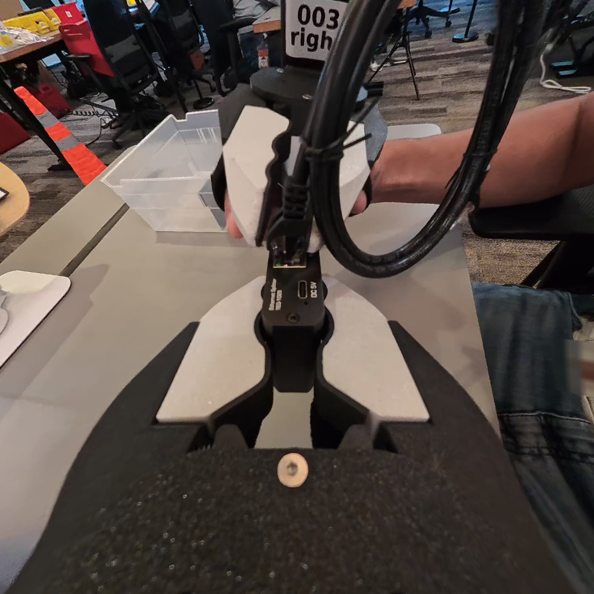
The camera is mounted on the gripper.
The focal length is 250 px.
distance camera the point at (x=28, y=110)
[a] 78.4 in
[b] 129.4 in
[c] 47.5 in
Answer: a
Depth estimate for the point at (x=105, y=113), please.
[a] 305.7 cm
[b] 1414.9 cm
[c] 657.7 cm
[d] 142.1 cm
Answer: a
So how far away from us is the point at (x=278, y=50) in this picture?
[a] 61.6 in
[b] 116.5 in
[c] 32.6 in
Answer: a
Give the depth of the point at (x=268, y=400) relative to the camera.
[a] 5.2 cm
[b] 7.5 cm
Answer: b
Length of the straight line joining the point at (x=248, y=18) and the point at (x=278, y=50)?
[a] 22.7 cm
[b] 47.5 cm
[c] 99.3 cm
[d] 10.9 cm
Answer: a
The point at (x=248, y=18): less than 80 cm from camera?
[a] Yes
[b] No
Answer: b
